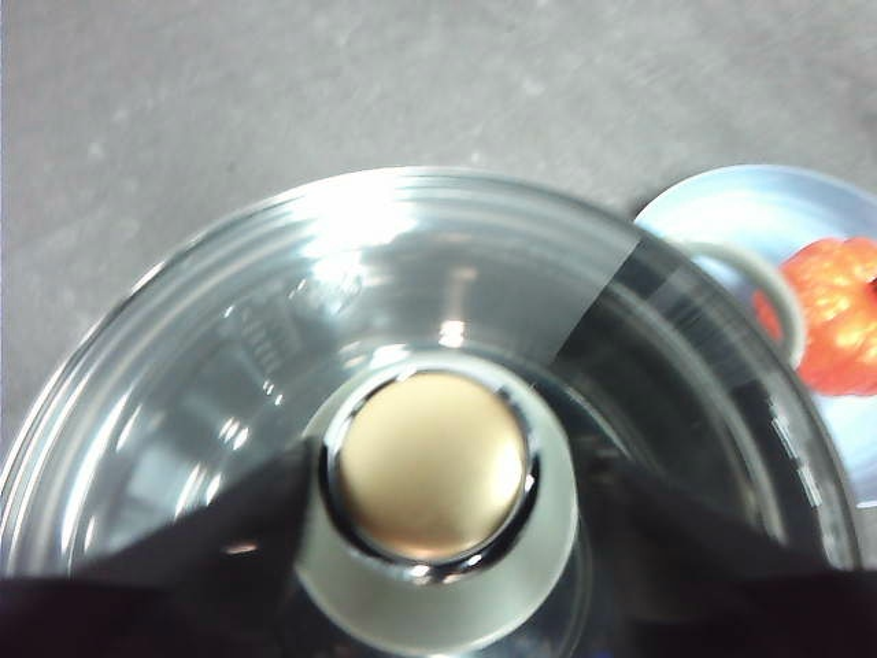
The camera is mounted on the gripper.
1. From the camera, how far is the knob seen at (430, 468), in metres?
0.124
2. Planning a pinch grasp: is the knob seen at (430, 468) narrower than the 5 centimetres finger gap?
yes
